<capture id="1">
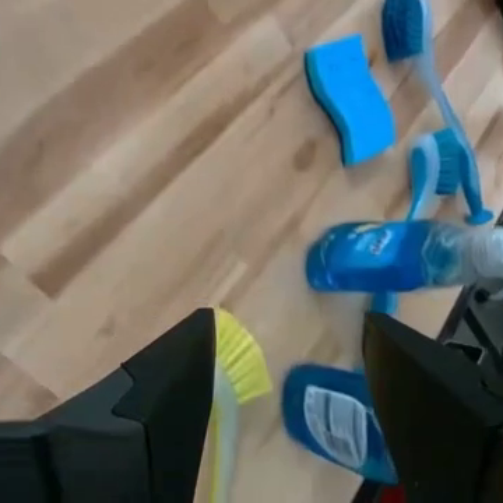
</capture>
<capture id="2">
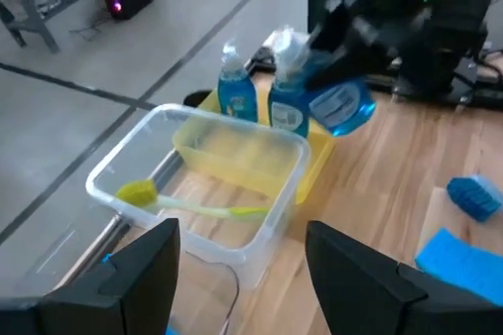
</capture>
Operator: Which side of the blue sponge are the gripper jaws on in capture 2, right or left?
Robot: left
